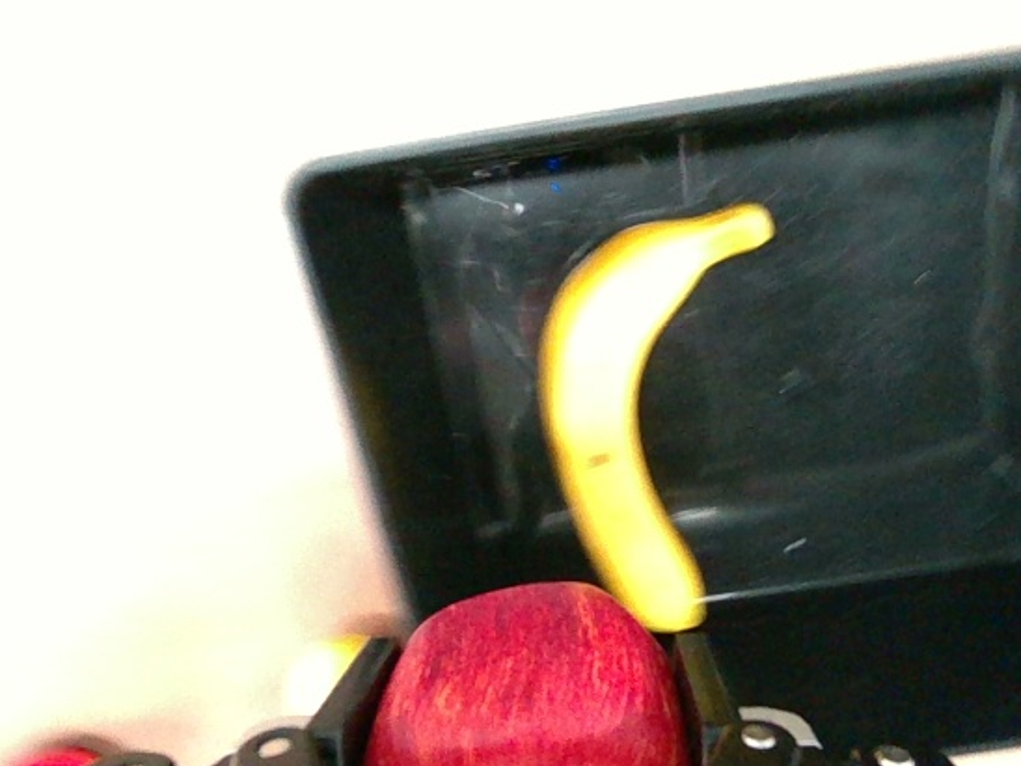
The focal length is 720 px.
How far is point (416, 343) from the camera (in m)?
0.286
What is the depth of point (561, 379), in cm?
28.9
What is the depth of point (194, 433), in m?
0.319
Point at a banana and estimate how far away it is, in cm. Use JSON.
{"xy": [619, 299], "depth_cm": 28.5}
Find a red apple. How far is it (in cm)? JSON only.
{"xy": [531, 714], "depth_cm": 12.0}
